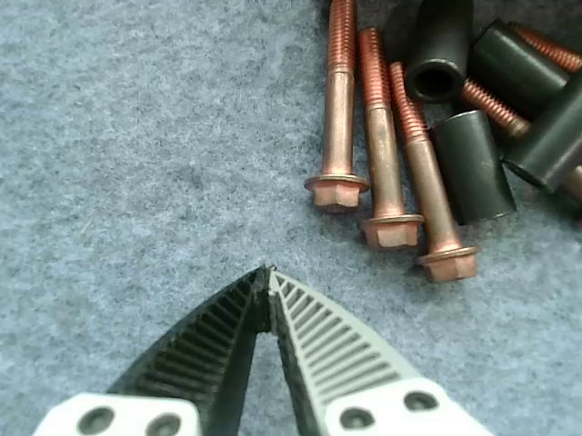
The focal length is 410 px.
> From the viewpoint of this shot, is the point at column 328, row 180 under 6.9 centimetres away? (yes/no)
no
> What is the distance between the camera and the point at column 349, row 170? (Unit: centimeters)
13.0 centimetres, roughly.
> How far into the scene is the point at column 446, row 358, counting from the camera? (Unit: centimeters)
Roughly 13.5 centimetres from the viewpoint.
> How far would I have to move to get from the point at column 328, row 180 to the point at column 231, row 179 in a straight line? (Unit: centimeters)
Roughly 3.5 centimetres in a straight line.
